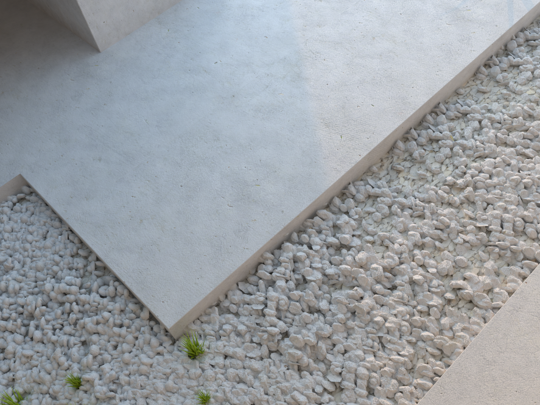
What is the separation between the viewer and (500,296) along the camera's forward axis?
202 cm

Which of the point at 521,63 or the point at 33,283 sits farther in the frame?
the point at 521,63

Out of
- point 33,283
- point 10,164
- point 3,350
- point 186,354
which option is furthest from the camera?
point 10,164

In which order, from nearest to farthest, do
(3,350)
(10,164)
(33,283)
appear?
(3,350) → (33,283) → (10,164)

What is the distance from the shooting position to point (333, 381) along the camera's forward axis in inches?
74.4

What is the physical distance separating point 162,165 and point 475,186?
1409 millimetres

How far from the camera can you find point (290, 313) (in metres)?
2.08

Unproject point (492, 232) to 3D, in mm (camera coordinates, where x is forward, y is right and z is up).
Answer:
(2190, 906, -125)

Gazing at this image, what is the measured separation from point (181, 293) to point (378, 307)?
30.3 inches

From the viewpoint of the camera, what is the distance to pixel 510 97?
8.75ft

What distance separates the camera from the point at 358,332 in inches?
78.2

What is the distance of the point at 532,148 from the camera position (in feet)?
8.02

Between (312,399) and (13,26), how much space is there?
2.91 metres

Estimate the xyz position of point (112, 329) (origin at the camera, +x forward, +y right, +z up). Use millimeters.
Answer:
(2105, -627, -506)

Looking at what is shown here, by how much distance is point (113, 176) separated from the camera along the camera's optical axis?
2.52 metres

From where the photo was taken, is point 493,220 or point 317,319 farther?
point 493,220

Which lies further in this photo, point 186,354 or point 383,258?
point 383,258

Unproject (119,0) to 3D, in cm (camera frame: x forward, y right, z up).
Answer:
(303, -83, 110)

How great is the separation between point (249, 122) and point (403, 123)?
72cm

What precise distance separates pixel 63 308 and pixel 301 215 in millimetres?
1075

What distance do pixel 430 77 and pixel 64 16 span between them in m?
2.09

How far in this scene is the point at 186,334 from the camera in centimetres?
211

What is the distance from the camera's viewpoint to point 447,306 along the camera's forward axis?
2.05m
